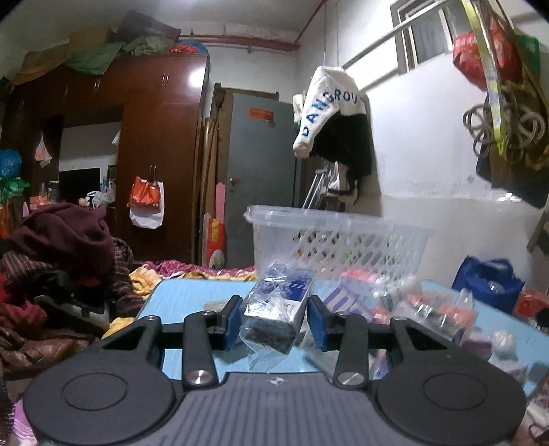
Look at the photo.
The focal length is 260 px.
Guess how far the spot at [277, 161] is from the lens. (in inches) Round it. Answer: I'd say 108 inches.
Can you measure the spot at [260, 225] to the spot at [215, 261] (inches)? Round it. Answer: Close to 93 inches.
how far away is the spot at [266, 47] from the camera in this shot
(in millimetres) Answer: 2542 millimetres, roughly.
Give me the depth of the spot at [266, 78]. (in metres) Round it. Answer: Depth: 2.70 metres.
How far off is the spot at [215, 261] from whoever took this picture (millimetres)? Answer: Around 2583 millimetres.
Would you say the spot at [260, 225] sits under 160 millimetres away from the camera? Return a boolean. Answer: false
